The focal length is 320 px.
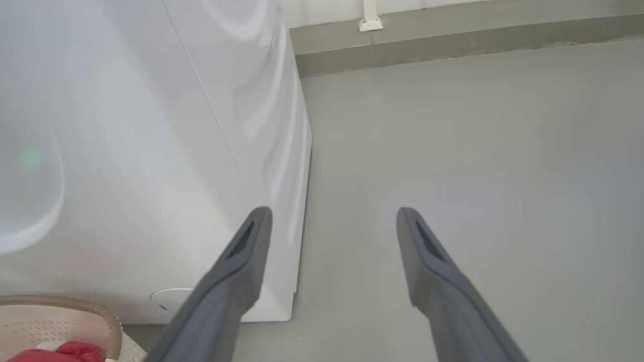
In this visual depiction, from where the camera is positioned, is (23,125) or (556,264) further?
(556,264)

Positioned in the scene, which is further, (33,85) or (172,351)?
(33,85)

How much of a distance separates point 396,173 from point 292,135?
210mm

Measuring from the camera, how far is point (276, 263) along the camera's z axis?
35.7cm

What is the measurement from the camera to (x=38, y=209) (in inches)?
11.10

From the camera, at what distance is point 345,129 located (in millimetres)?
694

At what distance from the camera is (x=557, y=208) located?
1.551ft

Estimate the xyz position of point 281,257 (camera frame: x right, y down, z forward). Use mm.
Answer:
(-48, 92, 386)

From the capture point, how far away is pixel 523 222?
0.468 m

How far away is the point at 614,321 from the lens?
356 millimetres

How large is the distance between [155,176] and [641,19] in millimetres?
1121

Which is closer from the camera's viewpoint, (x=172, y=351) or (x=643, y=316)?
(x=172, y=351)

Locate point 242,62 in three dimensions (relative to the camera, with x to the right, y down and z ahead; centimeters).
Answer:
(-7.7, -11.5, 30.0)

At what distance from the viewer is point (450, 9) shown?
2.940 ft

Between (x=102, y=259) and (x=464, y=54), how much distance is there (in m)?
0.877

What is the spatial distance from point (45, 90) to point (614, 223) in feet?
2.101

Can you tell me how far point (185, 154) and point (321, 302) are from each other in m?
0.308

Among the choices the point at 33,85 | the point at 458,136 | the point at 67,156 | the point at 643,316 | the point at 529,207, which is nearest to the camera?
the point at 33,85

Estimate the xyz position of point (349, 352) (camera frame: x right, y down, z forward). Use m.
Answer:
(0.033, 0.207, 0.389)

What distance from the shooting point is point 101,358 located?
416 mm

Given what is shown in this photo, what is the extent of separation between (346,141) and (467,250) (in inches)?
12.50

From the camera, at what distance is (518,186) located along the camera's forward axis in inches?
20.26

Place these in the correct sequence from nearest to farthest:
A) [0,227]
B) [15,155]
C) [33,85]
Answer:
[33,85]
[15,155]
[0,227]
